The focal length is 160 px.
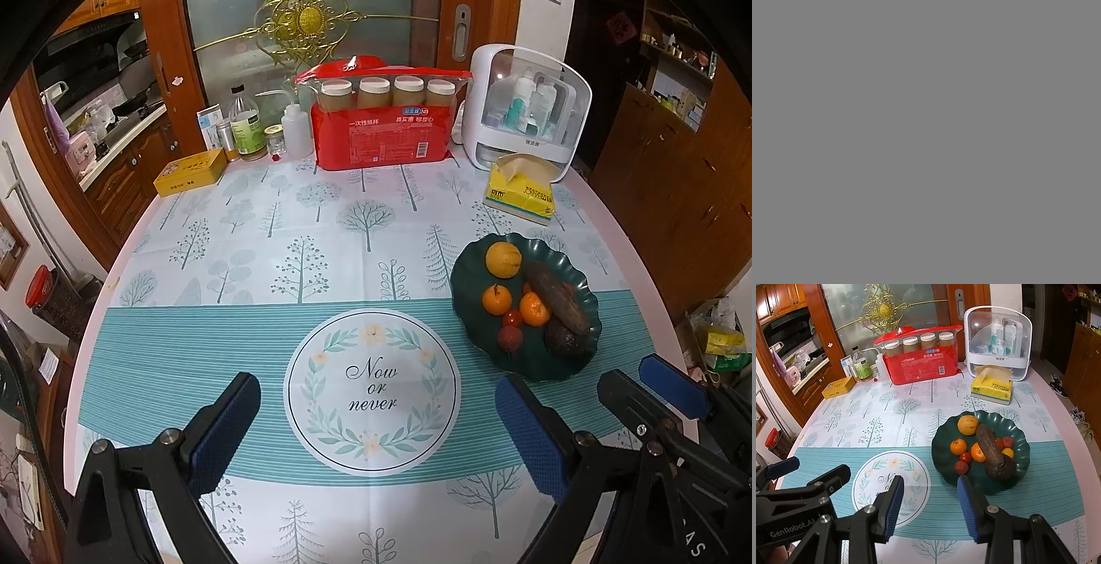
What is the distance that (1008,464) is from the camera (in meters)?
0.265

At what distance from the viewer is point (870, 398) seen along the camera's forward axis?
23.85 inches

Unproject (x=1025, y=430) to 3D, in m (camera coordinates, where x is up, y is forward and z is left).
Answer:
(-0.011, 0.375, -0.271)

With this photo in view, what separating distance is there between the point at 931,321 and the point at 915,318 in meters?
0.079

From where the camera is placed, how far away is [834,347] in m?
0.670

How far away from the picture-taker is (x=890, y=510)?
0.248 ft

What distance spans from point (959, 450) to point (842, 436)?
0.391 metres

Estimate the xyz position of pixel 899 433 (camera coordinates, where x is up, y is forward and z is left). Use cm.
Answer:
(-2.7, 44.0, 8.4)

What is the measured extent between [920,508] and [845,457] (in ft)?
0.895

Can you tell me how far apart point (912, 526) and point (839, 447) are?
34.1cm

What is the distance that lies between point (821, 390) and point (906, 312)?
1405mm

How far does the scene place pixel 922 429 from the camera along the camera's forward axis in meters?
0.437

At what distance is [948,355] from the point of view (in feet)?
1.794

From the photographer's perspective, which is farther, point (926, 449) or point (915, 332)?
point (915, 332)

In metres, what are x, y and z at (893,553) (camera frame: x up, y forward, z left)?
(-0.250, 0.219, 0.070)

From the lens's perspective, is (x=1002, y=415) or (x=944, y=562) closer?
(x=944, y=562)

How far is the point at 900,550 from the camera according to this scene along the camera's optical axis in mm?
223

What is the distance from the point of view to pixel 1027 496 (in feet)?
0.836

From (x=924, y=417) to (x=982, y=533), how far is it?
41.7 cm

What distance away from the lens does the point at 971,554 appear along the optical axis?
20.1 centimetres

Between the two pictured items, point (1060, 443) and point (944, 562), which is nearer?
point (944, 562)

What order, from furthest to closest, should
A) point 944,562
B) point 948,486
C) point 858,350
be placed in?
point 858,350
point 948,486
point 944,562

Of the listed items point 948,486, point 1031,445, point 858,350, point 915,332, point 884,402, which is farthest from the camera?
point 858,350
